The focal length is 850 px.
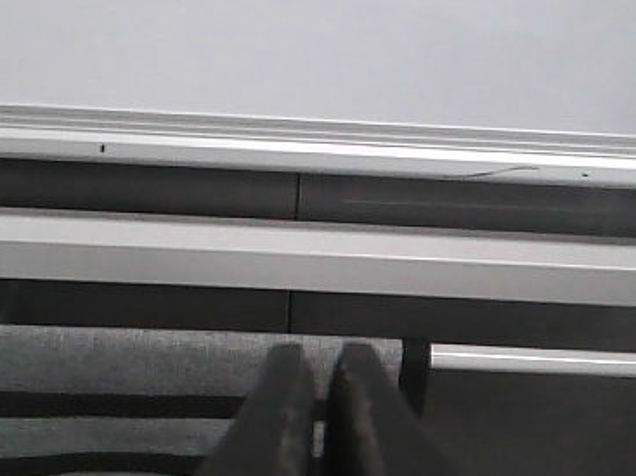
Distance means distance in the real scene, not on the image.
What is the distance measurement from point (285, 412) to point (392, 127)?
207 millimetres

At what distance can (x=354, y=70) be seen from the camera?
27.6cm

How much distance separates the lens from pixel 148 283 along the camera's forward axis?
1.087 ft

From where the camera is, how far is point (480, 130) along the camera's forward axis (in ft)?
0.951

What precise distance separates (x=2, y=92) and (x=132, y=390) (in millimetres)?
143

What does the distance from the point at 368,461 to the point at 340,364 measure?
24mm

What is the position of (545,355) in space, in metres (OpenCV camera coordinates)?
(0.095, 0.049, 0.363)

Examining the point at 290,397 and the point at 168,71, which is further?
the point at 168,71

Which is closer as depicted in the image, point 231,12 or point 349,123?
point 231,12

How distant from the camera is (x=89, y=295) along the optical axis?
342 mm

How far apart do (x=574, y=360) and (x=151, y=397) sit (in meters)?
0.178

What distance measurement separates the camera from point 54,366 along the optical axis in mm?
360

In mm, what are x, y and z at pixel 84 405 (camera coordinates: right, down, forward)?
(-99, 70, 371)

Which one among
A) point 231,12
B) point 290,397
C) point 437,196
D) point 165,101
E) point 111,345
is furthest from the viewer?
point 111,345

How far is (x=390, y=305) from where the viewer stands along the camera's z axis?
348 millimetres

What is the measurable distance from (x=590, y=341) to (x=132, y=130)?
0.207m

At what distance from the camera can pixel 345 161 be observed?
0.969 feet

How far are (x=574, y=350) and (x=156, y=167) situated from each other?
0.190 metres

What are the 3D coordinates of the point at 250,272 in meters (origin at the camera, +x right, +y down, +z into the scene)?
(-0.026, 0.013, 0.327)

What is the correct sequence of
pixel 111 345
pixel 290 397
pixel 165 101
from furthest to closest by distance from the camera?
pixel 111 345 → pixel 165 101 → pixel 290 397

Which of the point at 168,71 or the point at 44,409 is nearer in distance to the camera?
the point at 168,71

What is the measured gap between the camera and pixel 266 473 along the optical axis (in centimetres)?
8.2

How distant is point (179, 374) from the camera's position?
36.3 centimetres
